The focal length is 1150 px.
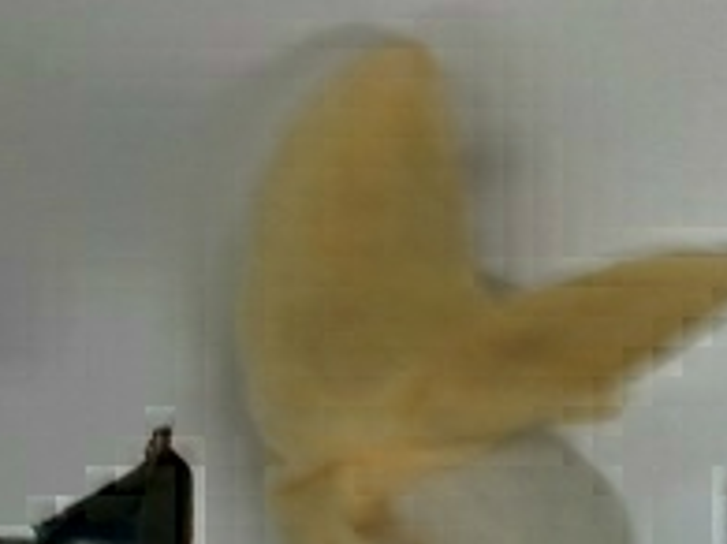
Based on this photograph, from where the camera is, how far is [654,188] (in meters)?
0.230

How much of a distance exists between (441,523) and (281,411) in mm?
39

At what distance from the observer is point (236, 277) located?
22.3cm

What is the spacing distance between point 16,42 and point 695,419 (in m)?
0.151

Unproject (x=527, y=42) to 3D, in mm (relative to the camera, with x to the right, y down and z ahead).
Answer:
(31, -44, 228)

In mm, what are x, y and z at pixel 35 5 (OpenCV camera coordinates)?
(-63, -52, 217)

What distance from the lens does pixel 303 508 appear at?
0.739 feet

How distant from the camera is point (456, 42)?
0.745ft

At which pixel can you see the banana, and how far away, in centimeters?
[363,288], 22.5 centimeters

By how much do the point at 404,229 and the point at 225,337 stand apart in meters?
0.041

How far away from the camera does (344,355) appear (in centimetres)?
22.5

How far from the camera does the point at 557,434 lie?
0.233m

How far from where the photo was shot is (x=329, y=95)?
0.739ft

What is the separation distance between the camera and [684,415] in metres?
0.235

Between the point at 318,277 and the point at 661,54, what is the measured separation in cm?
7.9
